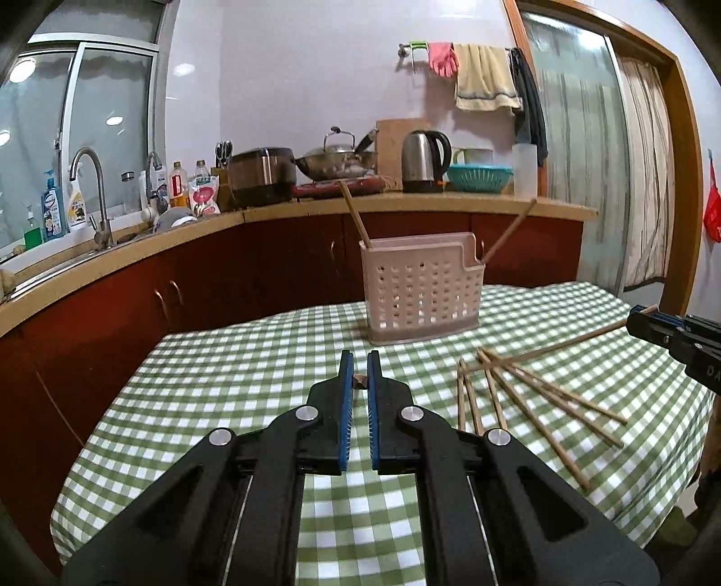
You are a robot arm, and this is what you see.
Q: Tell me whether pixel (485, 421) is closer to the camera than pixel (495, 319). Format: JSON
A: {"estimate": true}
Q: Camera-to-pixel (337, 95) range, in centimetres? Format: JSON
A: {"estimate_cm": 113.4}
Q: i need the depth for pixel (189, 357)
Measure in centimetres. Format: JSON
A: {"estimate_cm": 39.5}
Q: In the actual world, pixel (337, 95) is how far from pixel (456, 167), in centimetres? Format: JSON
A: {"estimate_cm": 73.5}
